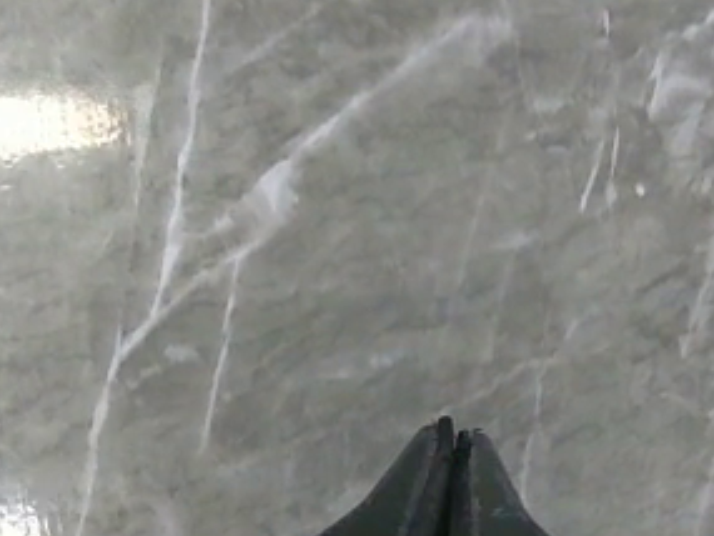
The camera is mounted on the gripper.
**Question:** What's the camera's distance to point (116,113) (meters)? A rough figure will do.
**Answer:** About 0.29 meters from the camera.

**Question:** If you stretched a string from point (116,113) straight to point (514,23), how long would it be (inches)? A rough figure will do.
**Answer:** I get 5 inches.

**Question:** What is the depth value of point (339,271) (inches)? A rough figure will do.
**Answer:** I'd estimate 12 inches.

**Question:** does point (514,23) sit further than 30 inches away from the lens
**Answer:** Nope

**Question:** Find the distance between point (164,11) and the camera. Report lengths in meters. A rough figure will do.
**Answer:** Approximately 0.29 meters.

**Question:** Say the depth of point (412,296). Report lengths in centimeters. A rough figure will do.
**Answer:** It's 31 centimeters away.

